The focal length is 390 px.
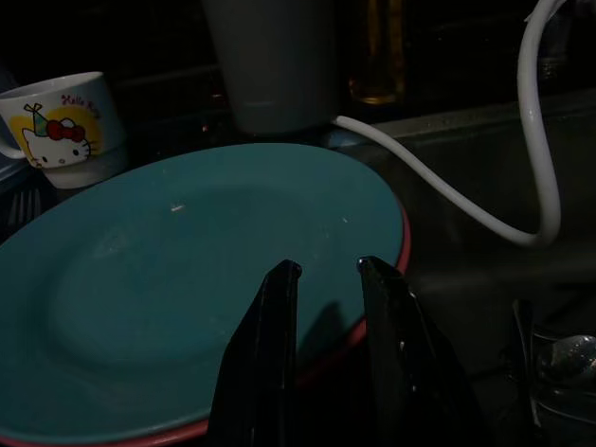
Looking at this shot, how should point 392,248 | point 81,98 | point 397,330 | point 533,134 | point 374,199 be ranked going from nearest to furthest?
point 397,330
point 392,248
point 374,199
point 533,134
point 81,98

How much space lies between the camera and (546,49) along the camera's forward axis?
1.333ft

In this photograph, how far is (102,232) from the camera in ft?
0.78

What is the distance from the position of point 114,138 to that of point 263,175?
0.545 feet

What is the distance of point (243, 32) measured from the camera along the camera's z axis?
315 millimetres

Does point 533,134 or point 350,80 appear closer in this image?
point 533,134

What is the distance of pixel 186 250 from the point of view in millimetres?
213

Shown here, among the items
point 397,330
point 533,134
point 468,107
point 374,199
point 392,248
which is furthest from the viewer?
point 468,107

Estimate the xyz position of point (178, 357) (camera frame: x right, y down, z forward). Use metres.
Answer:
(-0.047, 0.052, 0.150)

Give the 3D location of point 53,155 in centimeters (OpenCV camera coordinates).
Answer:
(-20.0, -5.5, 31.3)

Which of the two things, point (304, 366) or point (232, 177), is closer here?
point (304, 366)

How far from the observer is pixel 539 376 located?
367 millimetres

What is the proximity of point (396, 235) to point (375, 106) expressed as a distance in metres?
0.29

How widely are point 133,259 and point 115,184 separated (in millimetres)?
85

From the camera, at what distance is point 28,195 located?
1.006ft

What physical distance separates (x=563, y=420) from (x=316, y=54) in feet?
1.28

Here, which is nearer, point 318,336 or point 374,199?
point 318,336

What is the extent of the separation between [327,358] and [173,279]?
0.11 m

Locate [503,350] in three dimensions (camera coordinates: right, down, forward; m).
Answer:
(0.216, 0.134, 0.401)

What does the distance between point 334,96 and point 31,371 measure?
0.32 meters

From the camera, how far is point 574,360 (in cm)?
36.8

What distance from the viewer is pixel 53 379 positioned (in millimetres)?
139

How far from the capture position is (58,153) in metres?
0.31
